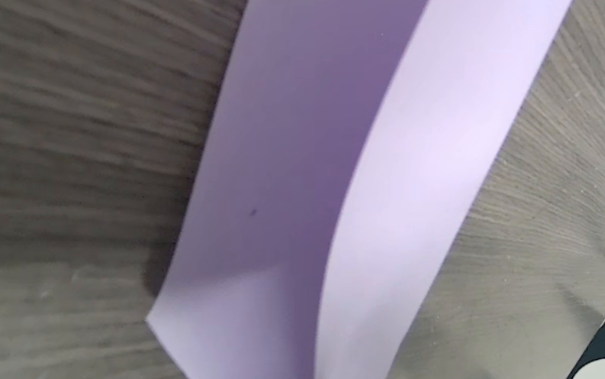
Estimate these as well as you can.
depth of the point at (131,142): 8.8cm
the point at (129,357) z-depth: 11.7cm
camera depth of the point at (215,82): 9.2cm
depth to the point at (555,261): 33.6cm
